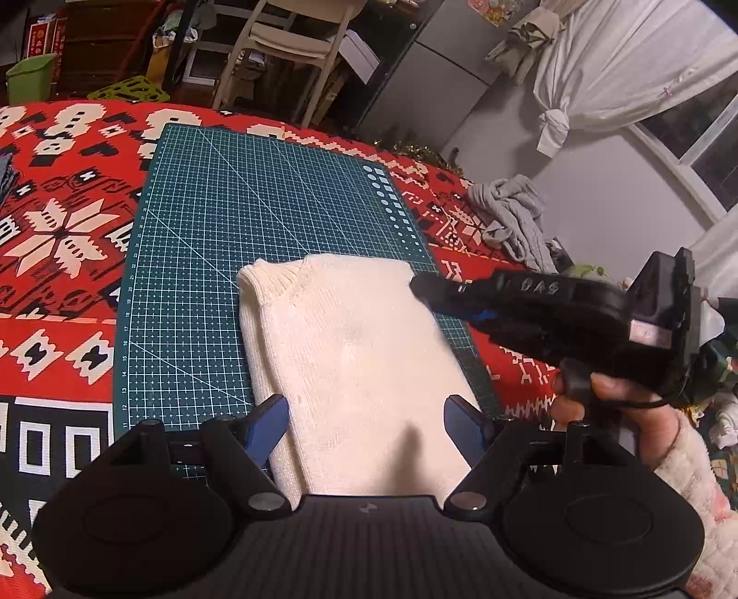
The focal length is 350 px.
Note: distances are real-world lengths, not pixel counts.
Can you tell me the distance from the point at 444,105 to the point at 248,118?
1463mm

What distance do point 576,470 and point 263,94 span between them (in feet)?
5.733

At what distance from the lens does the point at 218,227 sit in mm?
253

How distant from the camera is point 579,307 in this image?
17.2 cm

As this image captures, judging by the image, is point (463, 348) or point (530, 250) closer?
point (463, 348)

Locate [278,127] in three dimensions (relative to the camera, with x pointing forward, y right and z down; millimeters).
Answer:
(394, -120, -259)

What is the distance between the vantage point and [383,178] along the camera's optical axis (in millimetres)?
428

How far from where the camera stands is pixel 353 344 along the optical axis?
19.6 cm

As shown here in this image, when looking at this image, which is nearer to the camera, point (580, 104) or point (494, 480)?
point (494, 480)

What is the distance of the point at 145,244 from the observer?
20.9 centimetres

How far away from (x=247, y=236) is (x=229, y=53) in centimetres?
166.6

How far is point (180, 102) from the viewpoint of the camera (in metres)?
1.132

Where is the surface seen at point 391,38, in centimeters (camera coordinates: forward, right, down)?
(116.3, 10.5, -129.0)

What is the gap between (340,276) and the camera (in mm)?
215

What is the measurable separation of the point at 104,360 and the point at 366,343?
0.161 meters

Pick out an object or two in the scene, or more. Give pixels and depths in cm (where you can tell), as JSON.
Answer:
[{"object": "chair", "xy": [286, 41], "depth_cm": 92.0}, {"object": "green bin", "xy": [30, 76]}, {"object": "crumpled grey garment", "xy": [512, 216], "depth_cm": 47.9}, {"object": "red patterned blanket", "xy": [60, 230]}, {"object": "cream knit sweater", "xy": [350, 360], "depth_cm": 18.9}, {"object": "green cutting mat", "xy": [221, 221], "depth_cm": 25.8}]

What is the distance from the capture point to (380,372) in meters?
0.195

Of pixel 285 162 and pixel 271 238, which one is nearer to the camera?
pixel 271 238
